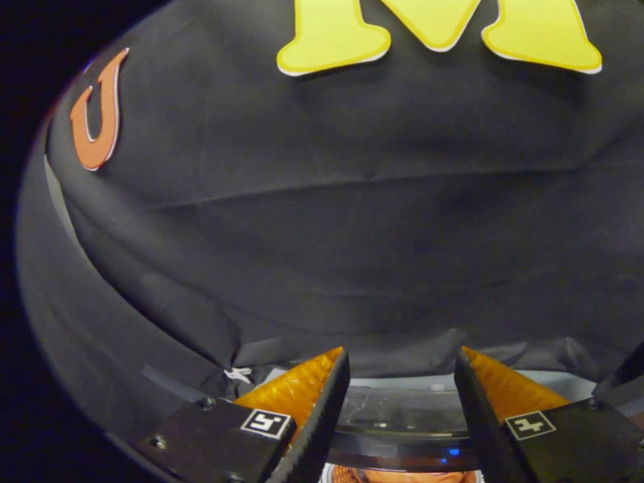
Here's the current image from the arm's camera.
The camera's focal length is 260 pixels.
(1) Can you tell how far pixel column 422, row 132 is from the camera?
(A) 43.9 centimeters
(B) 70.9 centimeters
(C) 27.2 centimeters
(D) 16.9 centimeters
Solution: C
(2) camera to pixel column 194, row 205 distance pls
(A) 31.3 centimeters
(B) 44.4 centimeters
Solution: B
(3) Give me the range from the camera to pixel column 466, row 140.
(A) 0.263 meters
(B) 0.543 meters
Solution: A
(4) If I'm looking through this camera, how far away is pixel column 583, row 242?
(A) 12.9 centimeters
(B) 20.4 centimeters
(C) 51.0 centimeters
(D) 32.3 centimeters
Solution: D
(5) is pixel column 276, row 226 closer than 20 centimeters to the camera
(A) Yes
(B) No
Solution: B
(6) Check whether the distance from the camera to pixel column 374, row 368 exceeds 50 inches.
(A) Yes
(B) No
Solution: B
